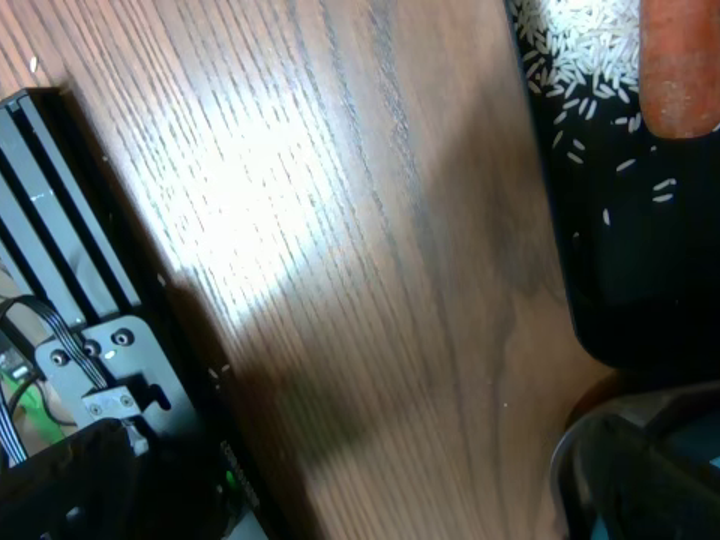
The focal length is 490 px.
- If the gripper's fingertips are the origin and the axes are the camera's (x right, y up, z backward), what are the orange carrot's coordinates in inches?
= [4.3, 4.4, -2.4]
